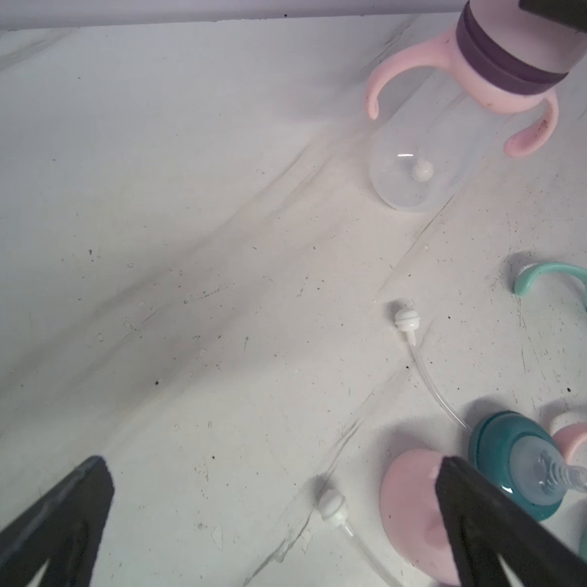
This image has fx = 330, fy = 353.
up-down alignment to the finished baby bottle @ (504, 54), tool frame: Up: 11.3 cm.
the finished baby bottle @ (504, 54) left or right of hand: Right.
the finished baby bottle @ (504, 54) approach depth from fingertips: 14.5 cm.
